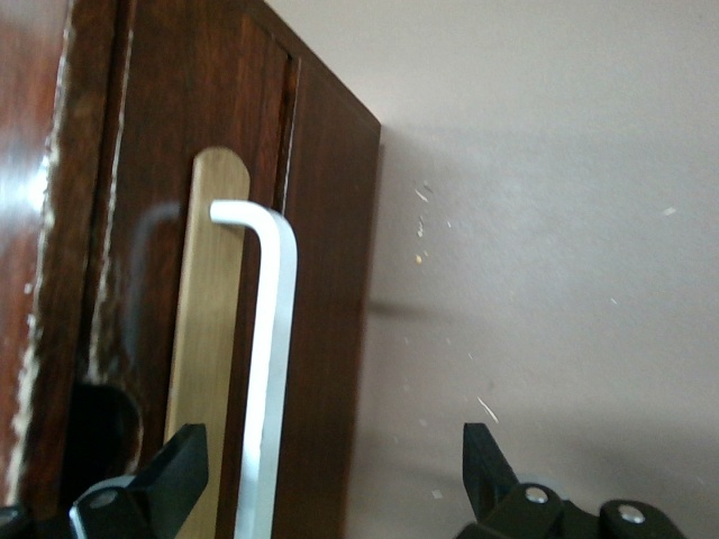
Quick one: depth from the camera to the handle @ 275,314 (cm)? In camera coordinates, the handle @ 275,314 has a depth of 14cm.
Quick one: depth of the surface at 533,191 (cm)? In camera coordinates, the surface at 533,191 has a depth of 26cm.
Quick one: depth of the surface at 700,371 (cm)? In camera coordinates, the surface at 700,371 has a depth of 22cm.
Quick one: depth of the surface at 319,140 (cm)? In camera coordinates, the surface at 319,140 has a depth of 22cm.
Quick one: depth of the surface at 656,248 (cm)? In camera coordinates, the surface at 656,248 has a depth of 23cm.
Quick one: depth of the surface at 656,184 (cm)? In camera coordinates, the surface at 656,184 has a depth of 24cm.
